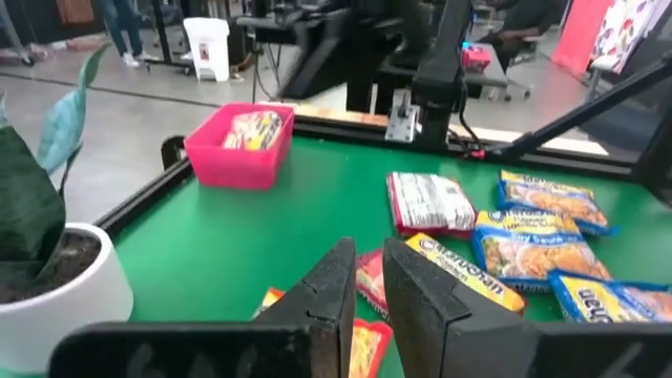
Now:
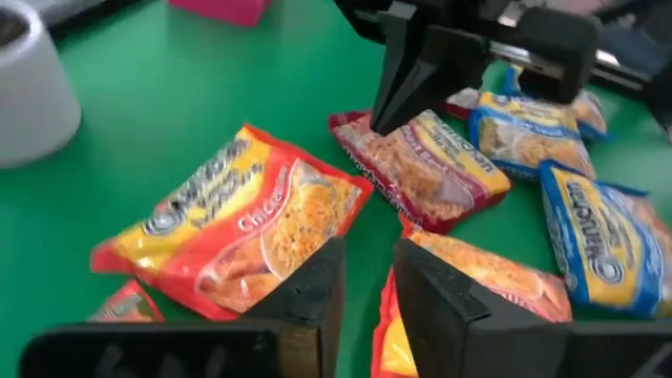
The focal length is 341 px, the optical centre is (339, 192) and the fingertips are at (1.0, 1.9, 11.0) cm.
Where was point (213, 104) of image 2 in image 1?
[239, 264]
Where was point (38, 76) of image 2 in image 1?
[104, 282]
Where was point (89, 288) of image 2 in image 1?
out of view
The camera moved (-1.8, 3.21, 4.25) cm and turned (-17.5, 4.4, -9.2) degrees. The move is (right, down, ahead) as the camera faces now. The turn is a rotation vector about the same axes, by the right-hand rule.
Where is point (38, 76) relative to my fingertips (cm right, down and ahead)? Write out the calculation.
In image 1: (104, 282)
Lens distortion: small
Corrected for the turn = (104, 282) rotated by (17.5, -4.4, 9.2) degrees = (64, 136)
Parallax in y = 136 − 76 = 60 px
Pixels from centre = 136 − 192 = -56 px
Depth = (focal length × move down − pixels from centre × move ahead) / parallax = (341 × 3.21 − (-56) × 4.25) / 60 = (1094.61 − (-238)) / 60 = 1332.61 / 60 = 22.2 cm
Right of the camera ≈ -19.8 cm
Down from the camera ≈ -7.7 cm
Offset = (right, down, depth) − fingertips = (-19.8, -7.7, 22.2) − (1.0, 1.9, 11.0) = (-20.8, -9.6, 11.2) cm
Would closing now pinch that exact spot? no
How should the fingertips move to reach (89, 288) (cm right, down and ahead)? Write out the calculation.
In image 1: out of view, so can't triangulate
Estimated depth ≈ 19.3 cm
Right of the camera ≈ -14.3 cm
Down from the camera ≈ 5.5 cm
Offset = (right, down, depth) − fingertips = (-14.3, 5.5, 19.3) − (1.0, 1.9, 11.0) = (-15.3, 3.6, 8.3) cm
Would closing now pinch that exact spot? no
